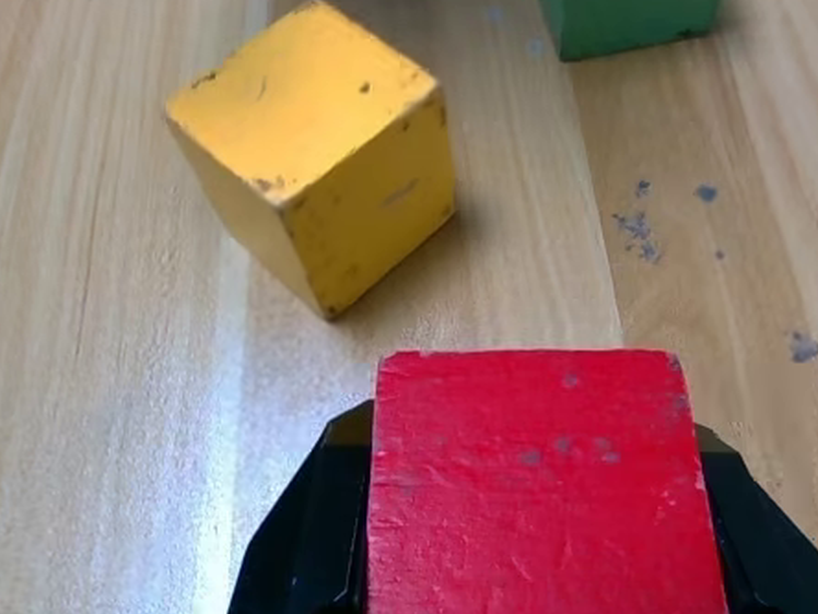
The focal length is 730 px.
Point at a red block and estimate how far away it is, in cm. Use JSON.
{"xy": [537, 506], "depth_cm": 8.7}
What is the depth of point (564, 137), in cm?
17.8
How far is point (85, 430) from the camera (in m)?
0.15
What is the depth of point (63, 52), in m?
0.21
